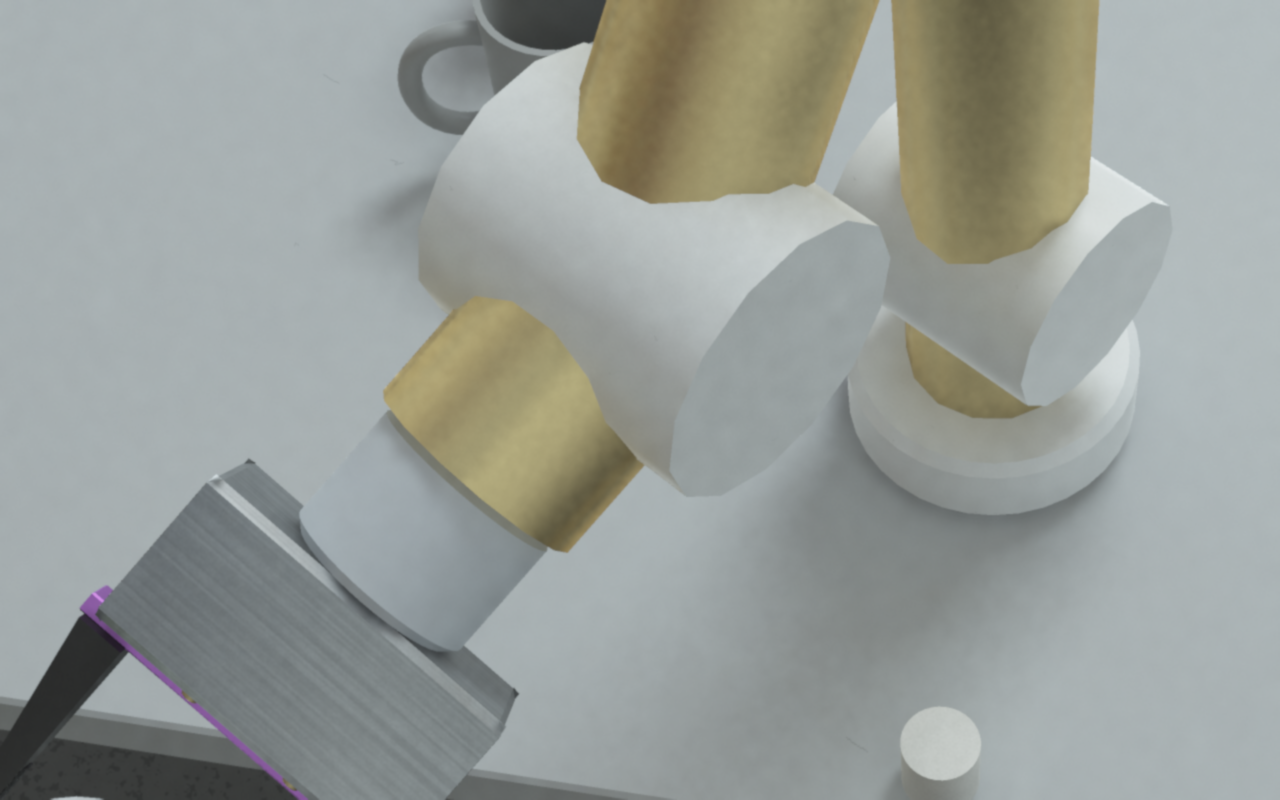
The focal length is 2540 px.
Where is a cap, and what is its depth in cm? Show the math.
Location: (940, 755)
Endpoints: (901, 753), (980, 753)
Size in the image = 980 - 901 = 79 px
Real size ≈ 2.7 cm
Distance from the camera = focal length * real size / size in the image = 2540 * 2.7 / 79 = 86.8 cm
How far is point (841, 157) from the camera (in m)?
1.044
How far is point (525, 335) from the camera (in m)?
0.630
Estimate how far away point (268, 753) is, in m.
0.642
